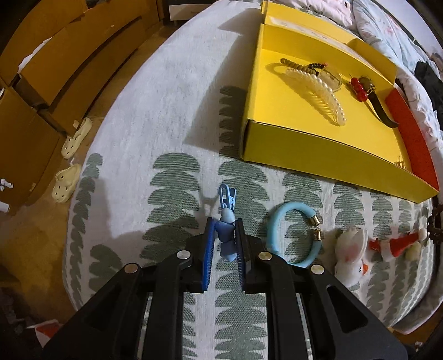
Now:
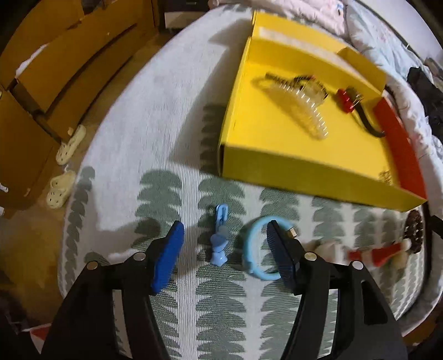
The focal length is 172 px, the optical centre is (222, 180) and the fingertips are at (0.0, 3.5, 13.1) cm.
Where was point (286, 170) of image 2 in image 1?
[312, 152]
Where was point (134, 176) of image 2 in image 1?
[147, 160]
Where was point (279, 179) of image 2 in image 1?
[302, 163]
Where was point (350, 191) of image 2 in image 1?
[369, 178]
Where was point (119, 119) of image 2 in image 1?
[129, 106]
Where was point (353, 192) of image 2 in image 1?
[372, 179]
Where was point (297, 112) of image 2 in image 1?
[315, 98]
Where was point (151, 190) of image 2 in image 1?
[165, 175]
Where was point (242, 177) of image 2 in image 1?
[265, 159]
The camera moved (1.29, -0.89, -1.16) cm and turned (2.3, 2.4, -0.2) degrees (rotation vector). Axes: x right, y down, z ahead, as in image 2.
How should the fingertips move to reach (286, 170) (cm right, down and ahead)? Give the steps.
Match in image 1: (312, 152)
Lens distortion: too large to triangulate
Depth ≈ 13.6 cm
Right of the camera ≈ 5.4 cm
Down from the camera ≈ -0.8 cm
From the fingertips = (right, down, depth) − fingertips = (5.4, -0.8, 13.6) − (0.0, 3.5, 13.1) = (5.4, -4.3, 0.5) cm
Between the fingers? no
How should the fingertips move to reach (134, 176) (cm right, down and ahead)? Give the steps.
Match in image 1: (147, 160)
Lens distortion: small
Without the rotation = (147, 160) rotated by (-2.3, -2.4, 0.2) degrees = (139, 166)
Parallax in y = 166 − 176 = -10 px
Pixels from centre = 166 − 180 = -14 px
Depth = (focal length × move down − pixels from centre × move ahead) / parallax = (172 × (-0.89) − (-14) × (-1.16)) / (-10) = (-153.08 − 16.24) / (-10) = -169.32 / (-10) = 16.9 cm
Right of the camera ≈ -9.5 cm
Down from the camera ≈ -0.5 cm
From the fingertips = (right, down, depth) − fingertips = (-9.5, -0.5, 16.9) − (0.0, 3.5, 13.1) = (-9.5, -4.0, 3.8) cm
Between the fingers? no
